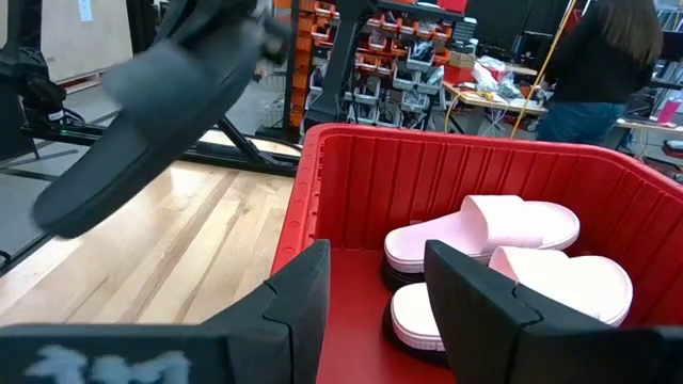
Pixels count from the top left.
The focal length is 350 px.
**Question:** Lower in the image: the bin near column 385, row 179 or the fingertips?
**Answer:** The fingertips.

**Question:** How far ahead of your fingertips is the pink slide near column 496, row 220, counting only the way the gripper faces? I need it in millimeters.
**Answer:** Approximately 314 mm.

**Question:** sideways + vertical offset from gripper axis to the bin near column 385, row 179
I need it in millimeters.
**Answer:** Right: 52 mm, then down: 106 mm.

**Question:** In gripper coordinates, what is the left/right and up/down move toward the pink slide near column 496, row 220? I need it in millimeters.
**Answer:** Right: 190 mm, then down: 135 mm.

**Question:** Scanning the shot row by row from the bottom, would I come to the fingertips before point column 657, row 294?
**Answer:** No.

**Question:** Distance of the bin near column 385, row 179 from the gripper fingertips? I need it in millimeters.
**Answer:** Approximately 413 mm.

